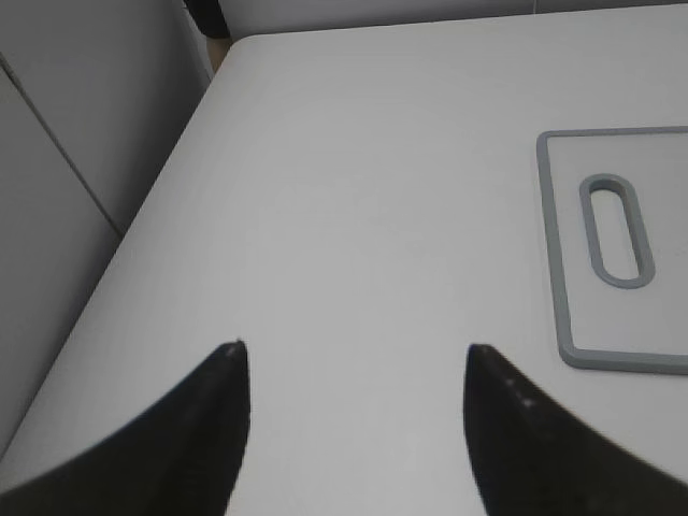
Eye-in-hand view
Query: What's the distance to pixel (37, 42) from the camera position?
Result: ~42.1 cm
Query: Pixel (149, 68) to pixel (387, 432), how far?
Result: ~46.5 cm
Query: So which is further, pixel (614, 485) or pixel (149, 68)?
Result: Pixel (149, 68)
